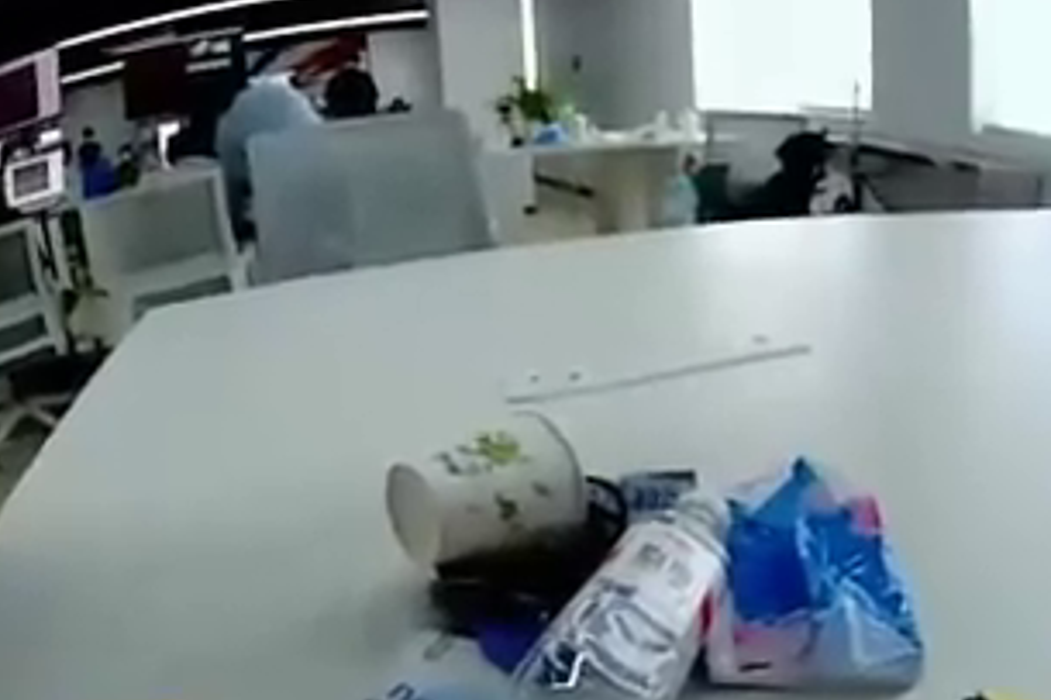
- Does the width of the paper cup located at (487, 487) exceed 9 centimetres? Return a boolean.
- false
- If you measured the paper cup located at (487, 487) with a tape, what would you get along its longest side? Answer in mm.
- 99 millimetres
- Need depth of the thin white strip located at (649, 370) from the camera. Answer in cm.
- 63.8 centimetres
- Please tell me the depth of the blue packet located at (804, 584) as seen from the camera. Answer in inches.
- 11.8 inches
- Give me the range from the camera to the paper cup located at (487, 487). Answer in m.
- 0.338 metres
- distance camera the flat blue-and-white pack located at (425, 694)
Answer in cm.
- 28.6 centimetres
